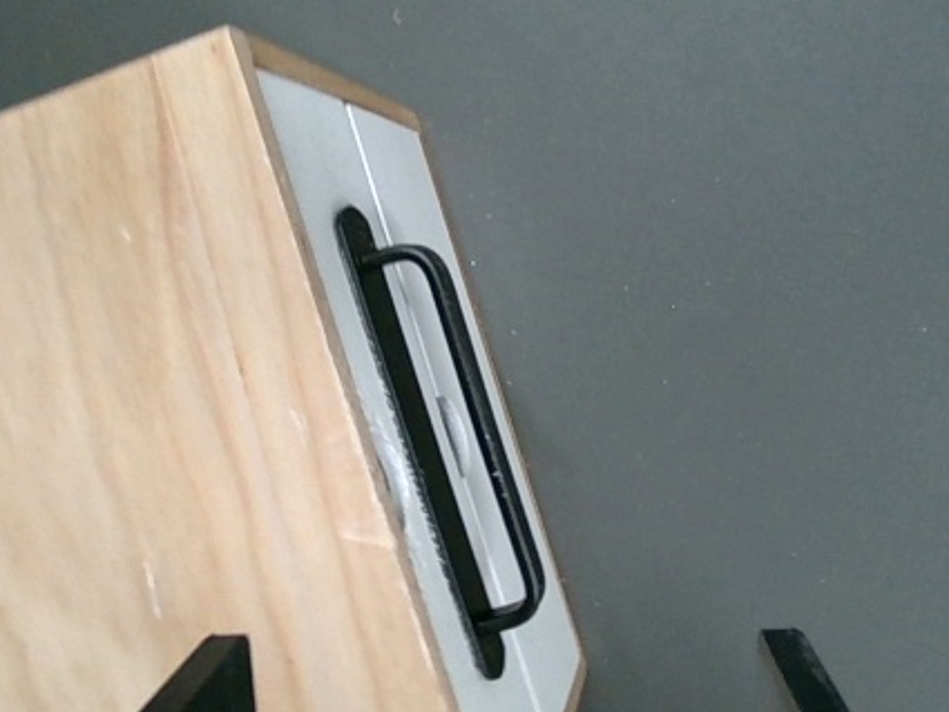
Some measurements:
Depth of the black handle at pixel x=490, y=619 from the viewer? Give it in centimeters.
36.3 centimeters.
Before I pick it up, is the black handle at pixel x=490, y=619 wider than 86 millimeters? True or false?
False.
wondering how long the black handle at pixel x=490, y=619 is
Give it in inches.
6.5 inches.
